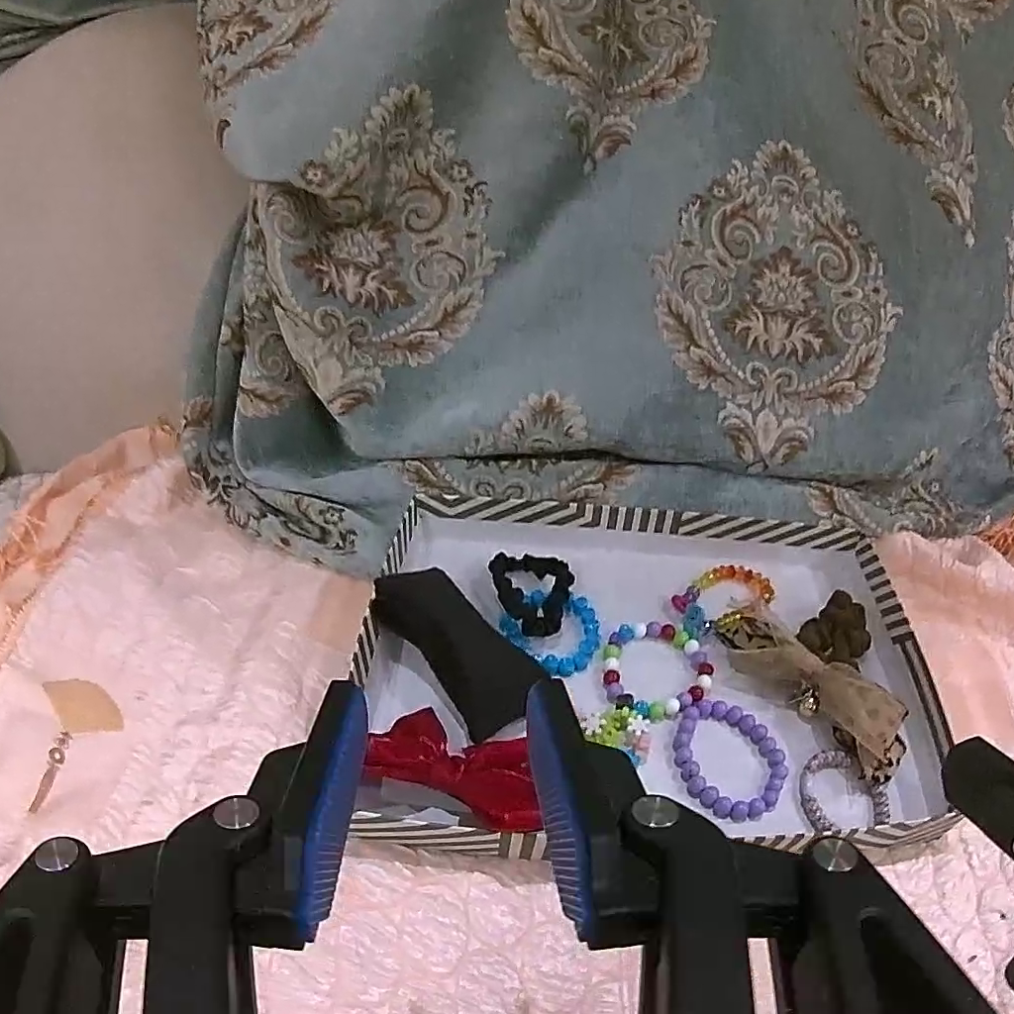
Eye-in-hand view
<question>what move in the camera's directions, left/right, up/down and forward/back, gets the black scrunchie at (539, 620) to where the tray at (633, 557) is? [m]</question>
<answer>right by 0.072 metres; up by 0.033 metres; forward by 0.055 metres</answer>
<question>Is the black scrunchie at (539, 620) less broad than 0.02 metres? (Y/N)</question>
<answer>N</answer>
